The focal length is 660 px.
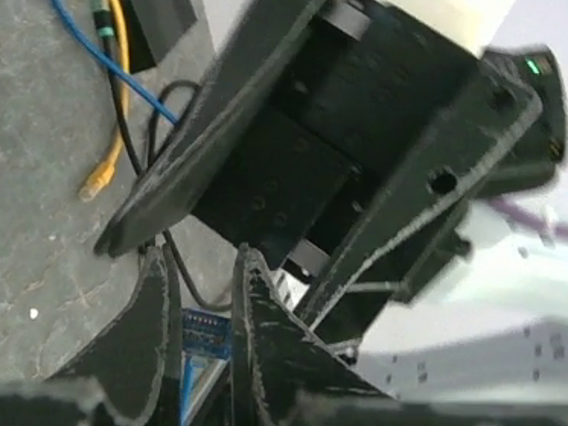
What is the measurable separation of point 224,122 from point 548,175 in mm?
184

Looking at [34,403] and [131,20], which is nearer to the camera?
[34,403]

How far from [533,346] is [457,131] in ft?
1.18

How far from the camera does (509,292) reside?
396 millimetres

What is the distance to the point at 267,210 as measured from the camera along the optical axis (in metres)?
0.24

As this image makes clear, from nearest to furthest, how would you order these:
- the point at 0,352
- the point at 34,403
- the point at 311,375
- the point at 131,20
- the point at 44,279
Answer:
1. the point at 34,403
2. the point at 311,375
3. the point at 0,352
4. the point at 44,279
5. the point at 131,20

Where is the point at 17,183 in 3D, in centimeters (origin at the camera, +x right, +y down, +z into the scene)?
(-17.2, -1.9, 41.0)

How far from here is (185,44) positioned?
72.0 cm

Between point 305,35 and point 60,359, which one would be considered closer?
point 305,35

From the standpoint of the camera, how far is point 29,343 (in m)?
0.40

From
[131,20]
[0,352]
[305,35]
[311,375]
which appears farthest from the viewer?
[131,20]

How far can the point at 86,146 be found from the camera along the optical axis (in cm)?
49.4

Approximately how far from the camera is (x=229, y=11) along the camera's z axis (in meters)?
0.82

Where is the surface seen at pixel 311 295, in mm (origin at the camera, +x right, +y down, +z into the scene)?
(7, 22, 176)

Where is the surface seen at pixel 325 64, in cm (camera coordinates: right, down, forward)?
(1.3, -5.1, 22.7)

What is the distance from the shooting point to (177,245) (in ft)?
2.00

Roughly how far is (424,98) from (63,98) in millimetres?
328

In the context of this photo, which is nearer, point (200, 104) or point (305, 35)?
point (200, 104)

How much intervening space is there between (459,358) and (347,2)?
384mm

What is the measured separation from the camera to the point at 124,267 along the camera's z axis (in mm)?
524

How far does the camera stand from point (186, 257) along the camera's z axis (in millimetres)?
628

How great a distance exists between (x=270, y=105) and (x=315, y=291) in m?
0.08

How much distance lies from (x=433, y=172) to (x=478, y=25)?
0.06 metres
